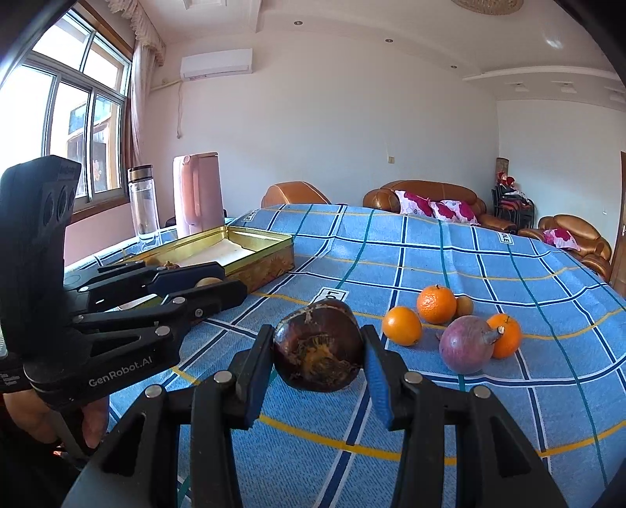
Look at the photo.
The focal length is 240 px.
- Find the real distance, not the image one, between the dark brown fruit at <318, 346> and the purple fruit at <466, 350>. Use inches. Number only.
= 5.3
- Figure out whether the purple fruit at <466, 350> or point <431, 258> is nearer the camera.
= purple fruit at <466, 350>
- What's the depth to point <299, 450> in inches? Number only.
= 4.7
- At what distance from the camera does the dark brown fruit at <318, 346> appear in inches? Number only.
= 3.9
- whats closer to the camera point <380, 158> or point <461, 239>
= point <461, 239>
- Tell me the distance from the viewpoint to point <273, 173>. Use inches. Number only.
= 97.3
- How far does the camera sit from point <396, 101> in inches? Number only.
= 95.9
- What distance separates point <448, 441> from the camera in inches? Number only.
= 4.3
